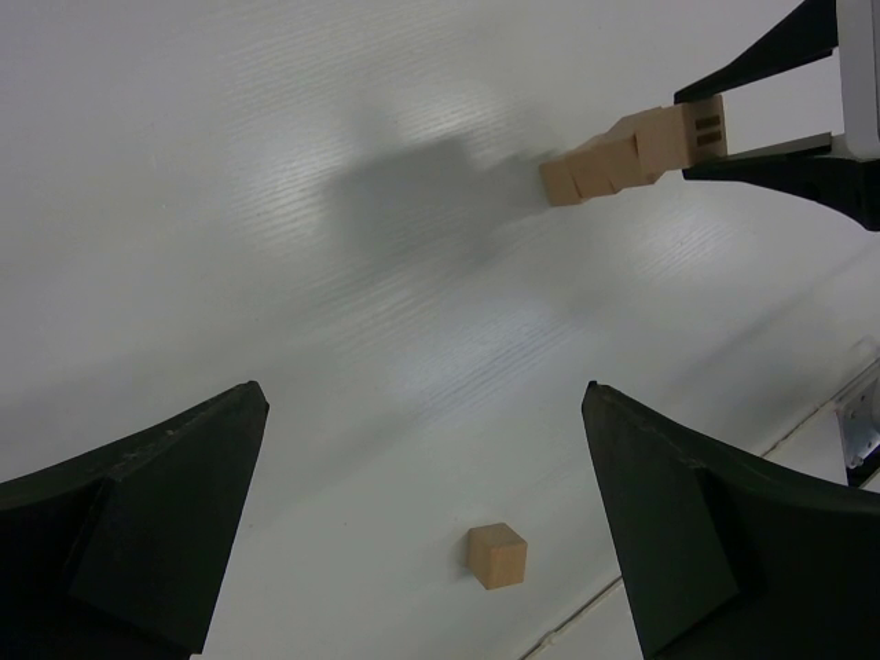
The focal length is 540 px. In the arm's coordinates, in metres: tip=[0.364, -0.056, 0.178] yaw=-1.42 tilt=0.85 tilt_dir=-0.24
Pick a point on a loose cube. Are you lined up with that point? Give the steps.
Loose cube: at (497, 556)
Spot straight below the gripper: (309, 335)
Gap right in the picture ≈ 0.114 m
Gap up in the picture ≈ -0.151 m
Picture right, in the arm's axes = (cos(yaw), sin(yaw)) = (cos(-1.42), sin(-1.42)) = (0.150, -0.989)
Picture up, in the arm's axes = (-sin(yaw), cos(yaw)) = (0.989, 0.150)
Move = gap right × picture right + gap up × picture up = 0.114 × (0.150, -0.989) + (-0.151) × (0.989, 0.150) = (-0.132, -0.135) m
New position = tip + move = (0.364, -0.056) + (-0.132, -0.135) = (0.232, -0.191) m
Length of the move = √((-0.132)² + (-0.135)²) = 0.189 m
Lined up (within 0.02 m)? 0.189 ≥ 0.02, so no
